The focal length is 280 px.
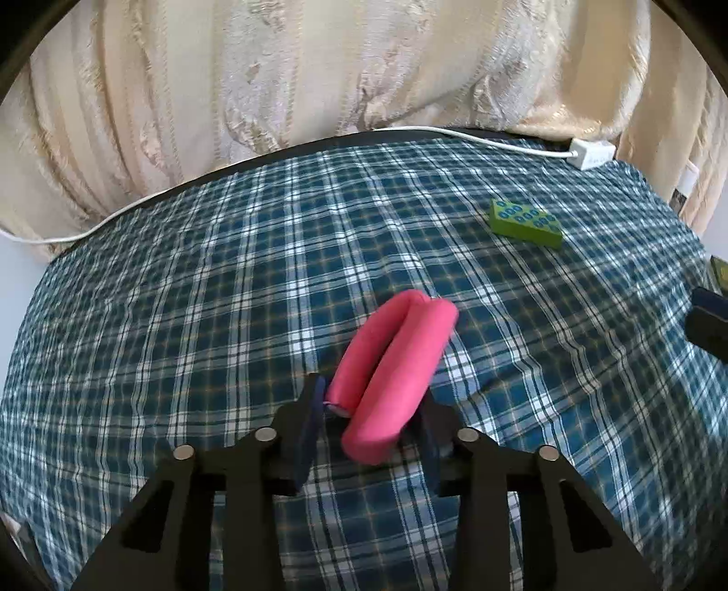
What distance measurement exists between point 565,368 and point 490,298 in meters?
0.063

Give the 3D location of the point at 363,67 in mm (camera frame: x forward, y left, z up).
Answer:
(243, 2, 289)

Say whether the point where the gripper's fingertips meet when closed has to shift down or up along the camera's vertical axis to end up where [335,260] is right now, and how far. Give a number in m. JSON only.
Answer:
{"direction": "up", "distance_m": 0.066}

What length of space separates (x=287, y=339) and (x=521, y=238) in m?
0.182

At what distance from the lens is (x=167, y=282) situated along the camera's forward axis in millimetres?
186

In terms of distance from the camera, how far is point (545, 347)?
13.4 centimetres

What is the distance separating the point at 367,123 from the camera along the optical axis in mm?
319

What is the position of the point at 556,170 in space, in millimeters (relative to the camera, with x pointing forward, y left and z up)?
(276, -255, 183)

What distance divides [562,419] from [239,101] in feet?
1.380

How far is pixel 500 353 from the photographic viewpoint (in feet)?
0.443

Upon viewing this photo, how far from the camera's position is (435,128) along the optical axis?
322mm

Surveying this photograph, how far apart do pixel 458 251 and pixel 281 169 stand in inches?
8.78

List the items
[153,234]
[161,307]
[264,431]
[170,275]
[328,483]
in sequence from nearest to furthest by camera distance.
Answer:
[264,431] < [328,483] < [161,307] < [170,275] < [153,234]

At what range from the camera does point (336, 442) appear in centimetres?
11.4

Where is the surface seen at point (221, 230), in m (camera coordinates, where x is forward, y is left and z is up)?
(0.219, 0.127, 0.069)

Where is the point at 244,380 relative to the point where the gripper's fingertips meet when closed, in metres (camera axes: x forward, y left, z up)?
(0.005, 0.064, -0.004)

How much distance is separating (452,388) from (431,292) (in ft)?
0.197

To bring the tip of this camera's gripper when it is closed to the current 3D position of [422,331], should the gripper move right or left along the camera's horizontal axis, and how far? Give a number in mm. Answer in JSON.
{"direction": "right", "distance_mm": 22}

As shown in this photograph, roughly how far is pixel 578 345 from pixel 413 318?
114 mm

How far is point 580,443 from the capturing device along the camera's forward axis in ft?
0.325

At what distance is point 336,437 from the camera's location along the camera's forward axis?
115 millimetres

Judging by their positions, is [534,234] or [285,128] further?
[285,128]

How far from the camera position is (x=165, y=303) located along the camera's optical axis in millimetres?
173

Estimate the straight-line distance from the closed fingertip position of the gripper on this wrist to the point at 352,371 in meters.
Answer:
0.021

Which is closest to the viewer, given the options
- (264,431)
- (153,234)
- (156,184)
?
(264,431)

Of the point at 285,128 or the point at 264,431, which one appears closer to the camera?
the point at 264,431

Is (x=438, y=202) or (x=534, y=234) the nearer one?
(x=534, y=234)
